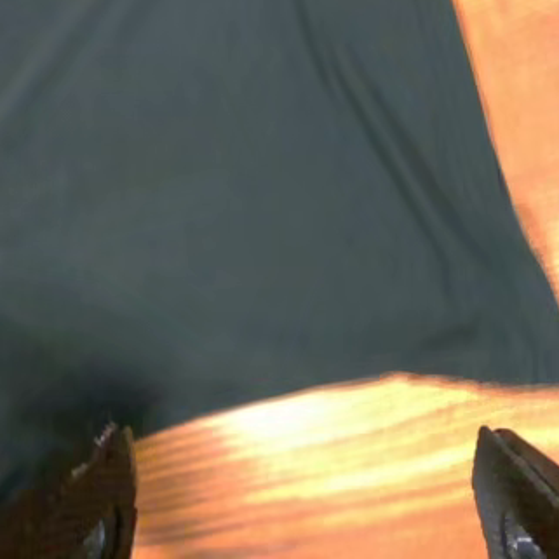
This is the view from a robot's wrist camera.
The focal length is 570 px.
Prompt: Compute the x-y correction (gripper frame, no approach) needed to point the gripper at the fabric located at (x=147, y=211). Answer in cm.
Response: It's 12.3 cm left and 7.4 cm down in the gripper's frame.

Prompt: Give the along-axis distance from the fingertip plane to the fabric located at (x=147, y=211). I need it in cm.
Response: 30.1 cm ahead.

